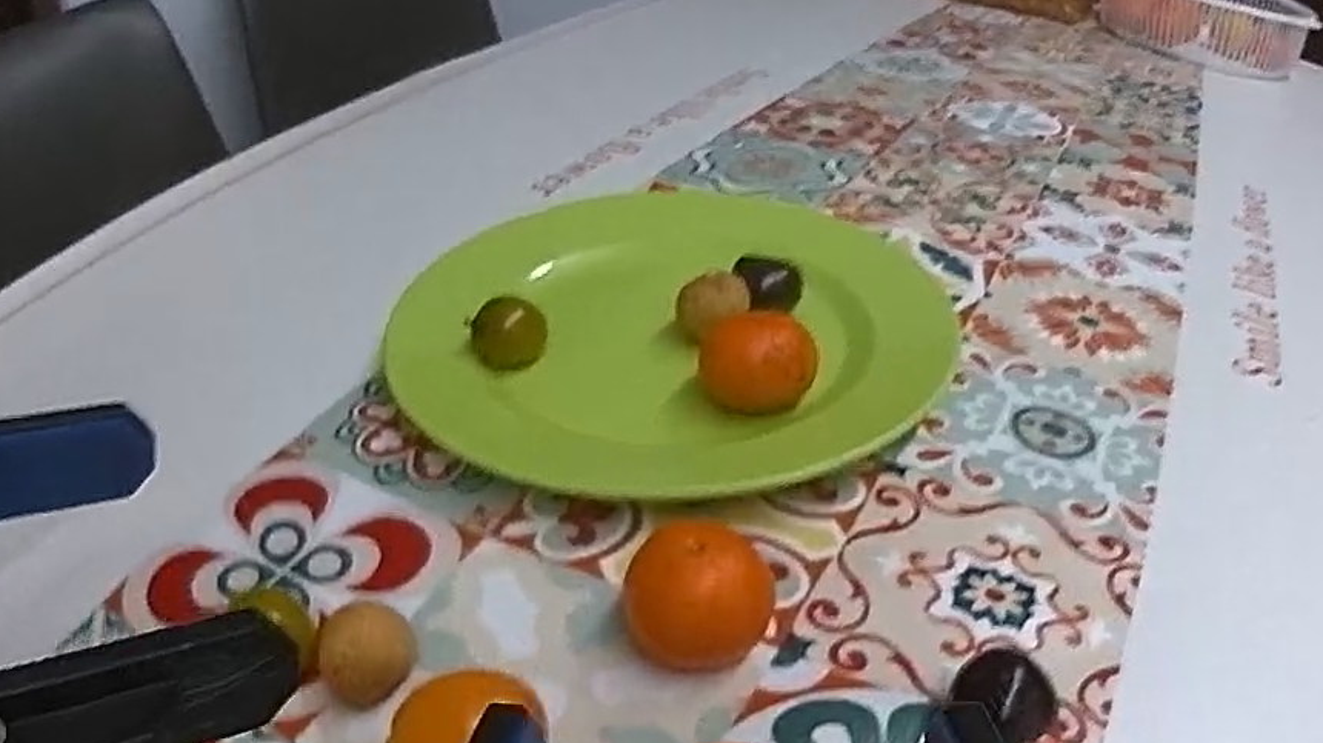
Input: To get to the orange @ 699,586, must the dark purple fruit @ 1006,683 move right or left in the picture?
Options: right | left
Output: left
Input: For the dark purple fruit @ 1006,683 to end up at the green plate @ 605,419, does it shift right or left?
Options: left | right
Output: left
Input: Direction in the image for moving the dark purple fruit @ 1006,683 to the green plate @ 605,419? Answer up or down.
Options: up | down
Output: up
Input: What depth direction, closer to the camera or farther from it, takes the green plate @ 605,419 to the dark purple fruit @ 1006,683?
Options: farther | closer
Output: closer
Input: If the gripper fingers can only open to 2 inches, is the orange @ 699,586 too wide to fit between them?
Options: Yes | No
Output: No
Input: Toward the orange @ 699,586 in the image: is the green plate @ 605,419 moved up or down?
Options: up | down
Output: down
